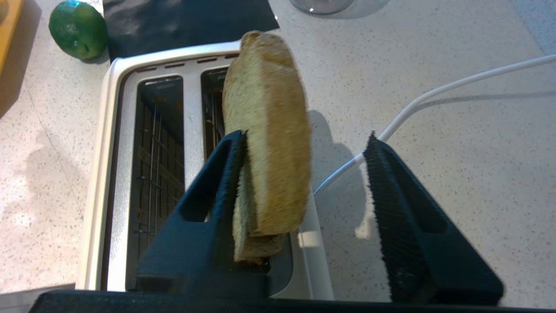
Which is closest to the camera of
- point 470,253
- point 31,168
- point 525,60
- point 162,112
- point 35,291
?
point 470,253

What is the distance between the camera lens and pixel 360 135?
13.81 inches

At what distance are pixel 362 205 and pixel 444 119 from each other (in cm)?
16.1

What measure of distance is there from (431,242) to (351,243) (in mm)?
242

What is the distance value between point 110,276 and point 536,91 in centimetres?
50.4

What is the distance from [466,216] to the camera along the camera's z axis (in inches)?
12.09

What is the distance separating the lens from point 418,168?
1.086ft

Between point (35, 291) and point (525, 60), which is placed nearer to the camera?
point (35, 291)

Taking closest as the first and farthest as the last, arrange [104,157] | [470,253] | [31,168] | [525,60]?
[470,253] → [104,157] → [31,168] → [525,60]

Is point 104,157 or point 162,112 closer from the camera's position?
point 104,157

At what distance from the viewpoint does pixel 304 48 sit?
0.41 meters

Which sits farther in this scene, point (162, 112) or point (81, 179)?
point (81, 179)

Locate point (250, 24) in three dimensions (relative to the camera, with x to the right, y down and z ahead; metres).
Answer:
(-0.043, -0.207, 0.426)

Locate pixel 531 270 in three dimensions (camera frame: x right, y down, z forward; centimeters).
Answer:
(26.1, 11.4, 28.3)

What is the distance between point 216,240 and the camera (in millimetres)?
73

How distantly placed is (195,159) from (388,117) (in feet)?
0.91

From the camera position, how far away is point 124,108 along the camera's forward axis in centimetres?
18.1

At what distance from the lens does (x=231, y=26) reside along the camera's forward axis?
16.74 inches

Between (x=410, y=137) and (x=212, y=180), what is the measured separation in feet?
1.04

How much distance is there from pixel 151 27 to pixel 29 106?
0.667 feet

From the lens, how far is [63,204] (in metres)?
0.33

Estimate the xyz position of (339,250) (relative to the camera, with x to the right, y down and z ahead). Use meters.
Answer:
(0.066, 0.098, 0.300)

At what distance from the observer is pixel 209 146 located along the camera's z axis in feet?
0.57
